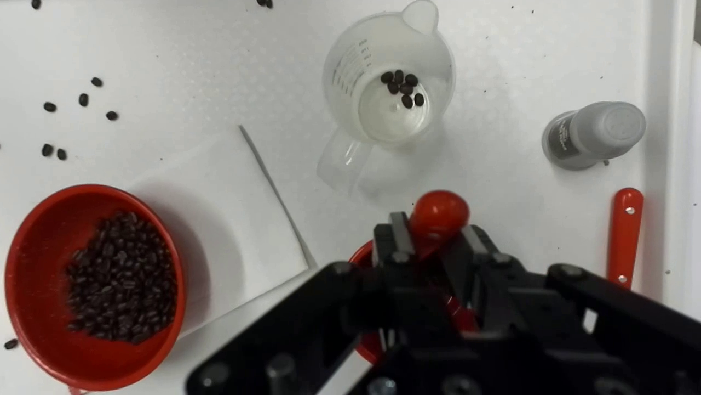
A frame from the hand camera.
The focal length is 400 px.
Q: Which of the two, the red-handled utensil at column 624, row 236 or the grey-capped bottle at column 591, row 131, is further from the camera?
A: the red-handled utensil
Q: depth of pixel column 273, row 110
A: 34.8 cm
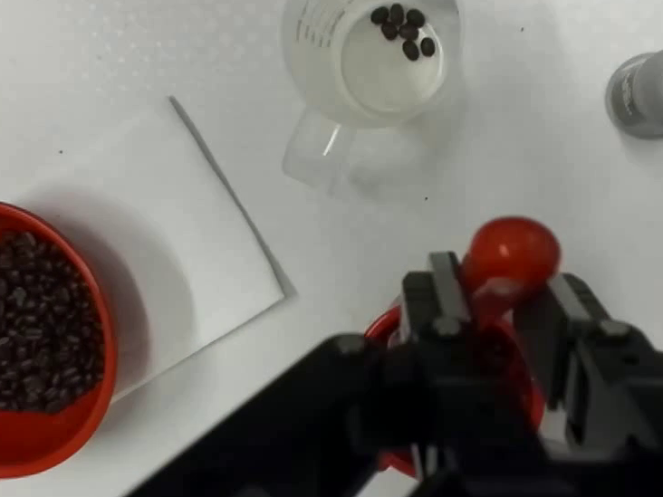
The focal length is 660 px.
Q: Which of the two, pixel column 171, row 295 or pixel column 652, row 174, is further from the camera?
A: pixel column 171, row 295
Q: depth of the jug at column 364, row 84
A: 37.6 cm
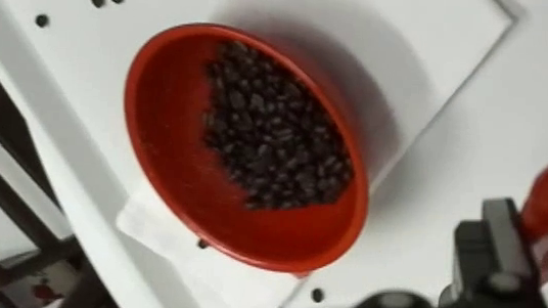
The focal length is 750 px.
Q: Which of the two, the red bowl at column 171, row 129 or pixel column 348, row 235, is further from the camera?
A: the red bowl at column 171, row 129
Q: depth of pixel column 263, row 100
A: 44.6 cm
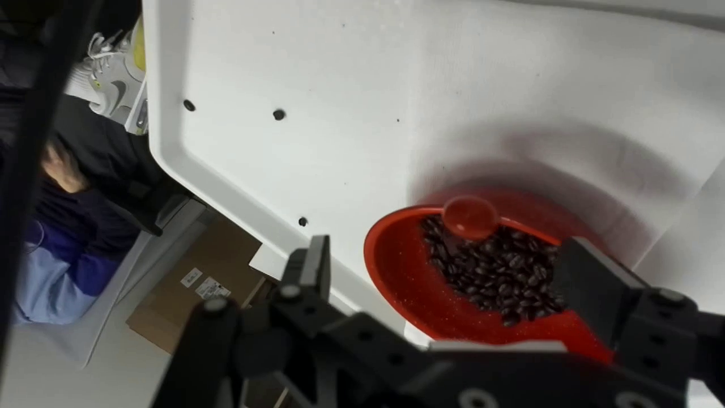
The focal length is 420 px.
Q: Which of the two, pixel column 377, row 255 or pixel column 74, row 358, is further from the camera?
A: pixel column 74, row 358
Q: depth of the red bowl at column 404, row 286
A: 29.8 cm
